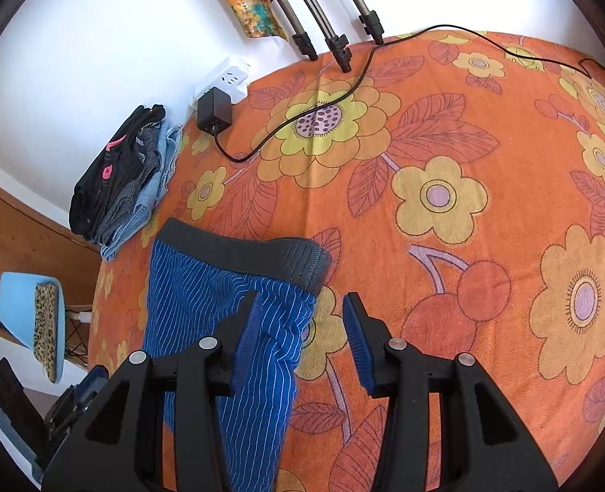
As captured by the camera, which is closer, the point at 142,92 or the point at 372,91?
the point at 372,91

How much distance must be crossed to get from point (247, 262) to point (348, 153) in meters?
0.123

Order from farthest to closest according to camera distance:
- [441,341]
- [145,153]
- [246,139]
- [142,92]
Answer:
[142,92] > [145,153] > [246,139] > [441,341]

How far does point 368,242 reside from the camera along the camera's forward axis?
159 millimetres

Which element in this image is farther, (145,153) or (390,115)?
(145,153)

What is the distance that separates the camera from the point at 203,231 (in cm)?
21.3

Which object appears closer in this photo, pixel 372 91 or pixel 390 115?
pixel 390 115

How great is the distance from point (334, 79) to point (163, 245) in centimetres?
28.0

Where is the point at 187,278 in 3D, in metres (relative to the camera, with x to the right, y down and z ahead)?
(-0.104, 0.030, 0.201)

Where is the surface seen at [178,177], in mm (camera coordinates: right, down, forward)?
(-199, -108, 340)

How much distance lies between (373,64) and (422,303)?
27.8 cm

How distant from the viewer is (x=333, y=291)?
6.26 inches

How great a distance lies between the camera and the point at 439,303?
0.124 meters

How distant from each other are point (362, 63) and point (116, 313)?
53.9 centimetres

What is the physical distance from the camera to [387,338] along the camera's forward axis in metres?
0.081

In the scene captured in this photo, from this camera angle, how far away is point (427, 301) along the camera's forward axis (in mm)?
128

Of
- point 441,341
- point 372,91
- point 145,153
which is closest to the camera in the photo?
point 441,341

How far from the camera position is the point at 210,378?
0.221ft

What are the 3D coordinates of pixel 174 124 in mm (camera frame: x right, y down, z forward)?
(-282, -264, 426)

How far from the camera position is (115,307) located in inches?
12.82

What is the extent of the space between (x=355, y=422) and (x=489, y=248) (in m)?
0.137

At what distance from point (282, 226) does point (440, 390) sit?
6.49 inches

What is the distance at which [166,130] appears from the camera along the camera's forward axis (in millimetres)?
393
